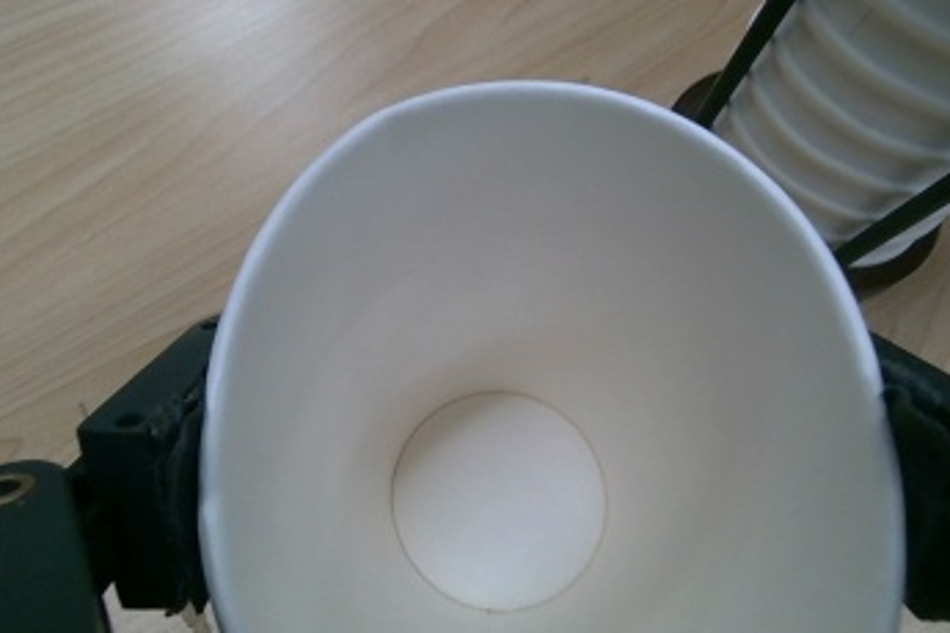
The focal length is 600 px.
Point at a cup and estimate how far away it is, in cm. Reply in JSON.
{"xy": [499, 507], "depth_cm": 15.1}
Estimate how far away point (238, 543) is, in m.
0.07
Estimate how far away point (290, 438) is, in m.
0.09
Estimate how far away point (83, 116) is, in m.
0.23
